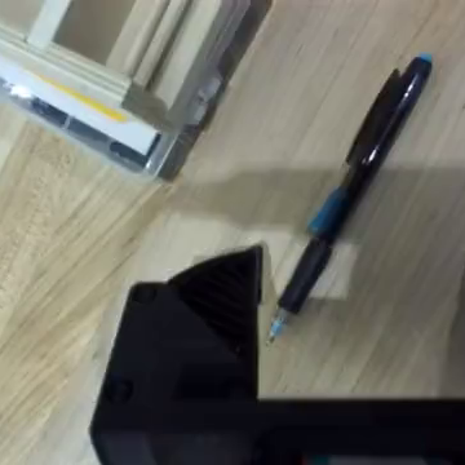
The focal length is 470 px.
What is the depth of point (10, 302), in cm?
24.7
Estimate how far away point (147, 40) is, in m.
0.186
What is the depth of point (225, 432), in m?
0.108
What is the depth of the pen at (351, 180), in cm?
21.3
